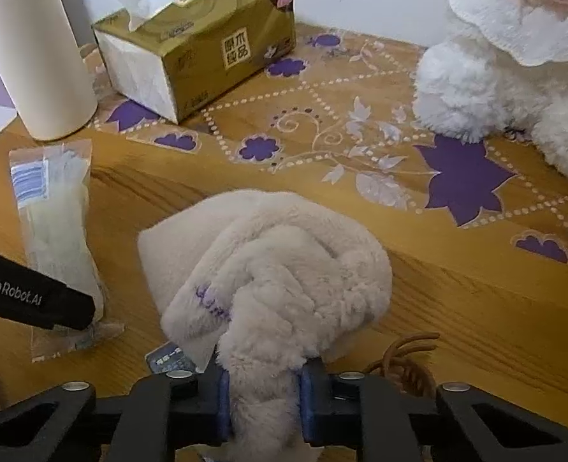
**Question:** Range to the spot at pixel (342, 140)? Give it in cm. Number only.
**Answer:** 31.3

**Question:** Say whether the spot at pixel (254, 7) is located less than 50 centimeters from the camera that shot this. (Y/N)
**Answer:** Y

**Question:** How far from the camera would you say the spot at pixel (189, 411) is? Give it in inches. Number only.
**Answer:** 3.6

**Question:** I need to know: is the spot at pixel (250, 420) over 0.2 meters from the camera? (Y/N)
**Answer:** N

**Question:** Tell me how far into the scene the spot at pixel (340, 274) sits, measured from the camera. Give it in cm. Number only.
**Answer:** 13.7

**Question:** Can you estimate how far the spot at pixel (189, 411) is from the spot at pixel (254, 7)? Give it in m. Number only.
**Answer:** 0.314

